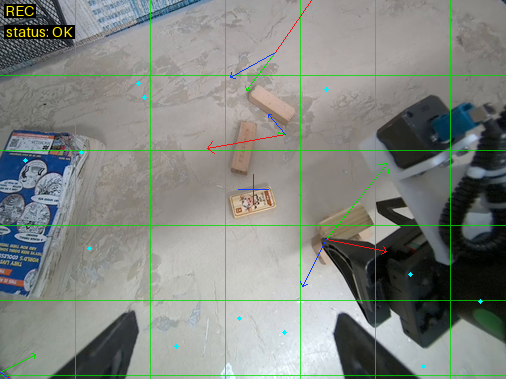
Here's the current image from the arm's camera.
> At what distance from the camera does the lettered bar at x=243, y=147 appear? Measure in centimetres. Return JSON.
{"answer_cm": 31.2}
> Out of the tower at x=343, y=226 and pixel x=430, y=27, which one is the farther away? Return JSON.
{"answer": "pixel x=430, y=27"}
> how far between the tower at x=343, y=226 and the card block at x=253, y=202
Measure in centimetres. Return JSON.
{"answer_cm": 11.5}
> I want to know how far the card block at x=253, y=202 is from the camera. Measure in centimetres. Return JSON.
{"answer_cm": 29.3}
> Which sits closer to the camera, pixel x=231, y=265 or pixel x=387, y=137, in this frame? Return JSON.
{"answer": "pixel x=387, y=137"}
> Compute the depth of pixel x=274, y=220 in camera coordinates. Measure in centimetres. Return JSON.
{"answer_cm": 30.5}
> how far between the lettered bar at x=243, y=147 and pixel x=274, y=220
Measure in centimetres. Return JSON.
{"answer_cm": 10.7}
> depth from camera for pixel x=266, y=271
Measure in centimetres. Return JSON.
{"answer_cm": 28.7}
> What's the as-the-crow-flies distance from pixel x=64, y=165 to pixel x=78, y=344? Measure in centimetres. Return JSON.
{"answer_cm": 21.4}
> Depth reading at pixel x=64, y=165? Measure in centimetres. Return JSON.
{"answer_cm": 26.9}
